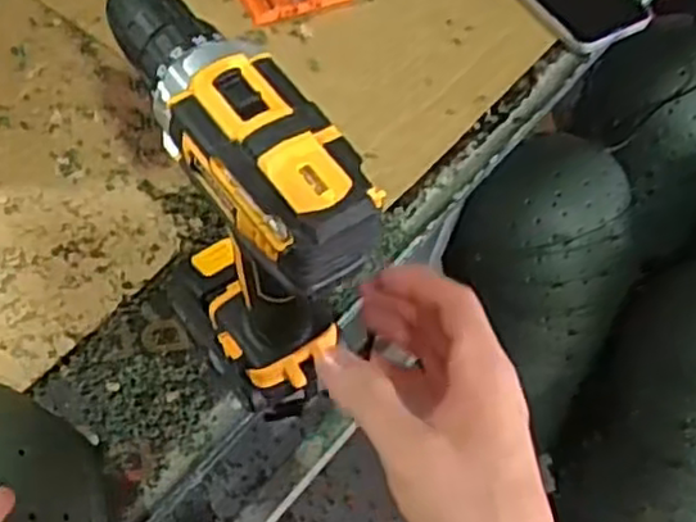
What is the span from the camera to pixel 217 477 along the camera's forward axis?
1266 mm

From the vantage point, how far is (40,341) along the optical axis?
0.519 metres

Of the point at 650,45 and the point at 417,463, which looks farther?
the point at 650,45

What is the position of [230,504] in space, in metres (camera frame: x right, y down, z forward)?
(-0.177, 0.368, 1.238)

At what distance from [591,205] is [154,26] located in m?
0.781

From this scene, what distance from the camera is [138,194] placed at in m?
0.597

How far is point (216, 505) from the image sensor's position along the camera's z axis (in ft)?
4.054

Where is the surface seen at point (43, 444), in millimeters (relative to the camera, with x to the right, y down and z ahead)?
(-161, 96, 425)

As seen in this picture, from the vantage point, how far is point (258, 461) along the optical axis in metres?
1.270

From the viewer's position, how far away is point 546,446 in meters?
1.341

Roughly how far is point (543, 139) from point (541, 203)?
78mm

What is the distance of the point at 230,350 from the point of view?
490 millimetres

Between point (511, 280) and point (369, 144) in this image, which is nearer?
point (369, 144)

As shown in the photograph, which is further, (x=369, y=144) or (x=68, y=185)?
(x=369, y=144)

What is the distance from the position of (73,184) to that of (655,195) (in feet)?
2.972

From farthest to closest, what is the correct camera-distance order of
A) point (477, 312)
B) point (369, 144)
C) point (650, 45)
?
point (650, 45) → point (369, 144) → point (477, 312)

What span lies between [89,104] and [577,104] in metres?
0.863

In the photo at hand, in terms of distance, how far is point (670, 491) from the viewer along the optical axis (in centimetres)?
109.7

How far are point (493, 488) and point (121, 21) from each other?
10.94 inches

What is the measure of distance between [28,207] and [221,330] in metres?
0.190

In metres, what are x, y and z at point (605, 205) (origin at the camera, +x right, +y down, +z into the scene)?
(0.310, -0.063, 1.088)

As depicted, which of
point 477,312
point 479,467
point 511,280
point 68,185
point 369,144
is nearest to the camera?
point 479,467

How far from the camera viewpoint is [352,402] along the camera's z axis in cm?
36.4
